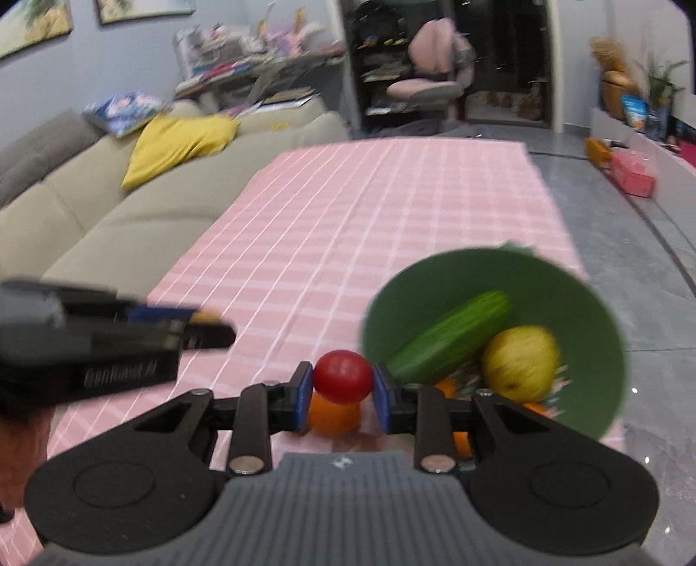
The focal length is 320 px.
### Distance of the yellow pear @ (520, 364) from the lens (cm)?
20.3

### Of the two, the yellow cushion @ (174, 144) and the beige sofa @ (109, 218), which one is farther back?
yellow cushion

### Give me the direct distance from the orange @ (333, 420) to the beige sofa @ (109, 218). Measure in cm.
103.0

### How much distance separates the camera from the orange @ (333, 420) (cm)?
22.8

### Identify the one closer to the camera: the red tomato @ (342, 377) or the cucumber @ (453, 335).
red tomato

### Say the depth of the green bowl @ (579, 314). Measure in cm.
21.6

